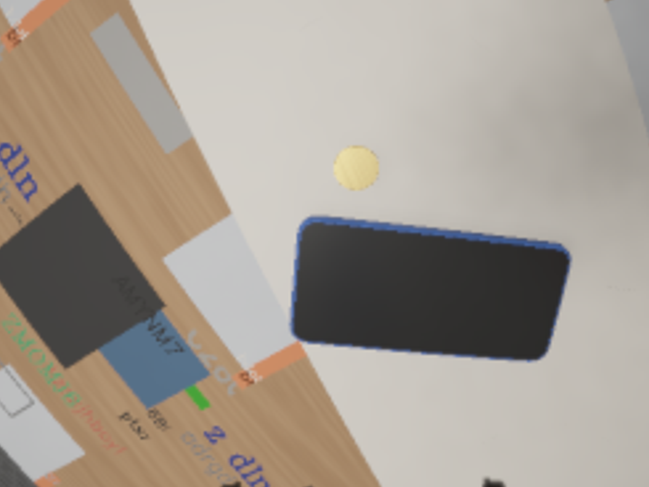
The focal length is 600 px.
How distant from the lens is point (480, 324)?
321 mm

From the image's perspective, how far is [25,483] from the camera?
1197 millimetres

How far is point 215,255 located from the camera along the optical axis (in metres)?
0.32

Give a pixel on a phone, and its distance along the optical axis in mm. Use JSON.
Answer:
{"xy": [425, 289], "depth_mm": 316}

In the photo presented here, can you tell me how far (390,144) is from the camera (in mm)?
300

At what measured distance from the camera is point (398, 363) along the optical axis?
34.0 centimetres

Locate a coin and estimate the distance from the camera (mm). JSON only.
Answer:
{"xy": [356, 168], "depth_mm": 303}
